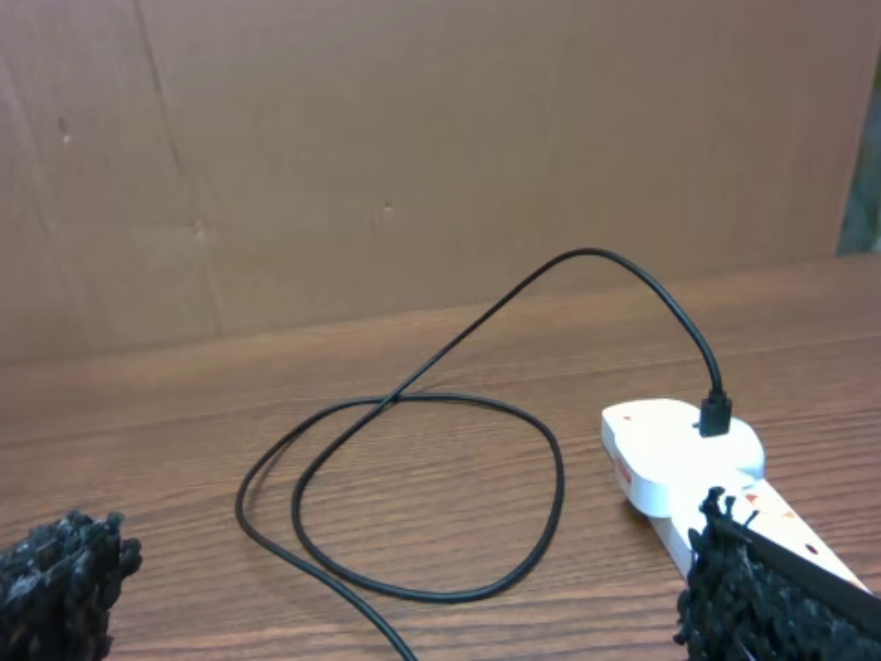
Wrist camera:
Q: Along the gripper's pointing direction, how far is the fingertip plane from the black plug at 714,404?
A: About 18.4cm, forward only.
Q: What is the lateral distance, with direction, from the gripper tips to the black plug at 714,404?
A: It's 15.2cm to the right.
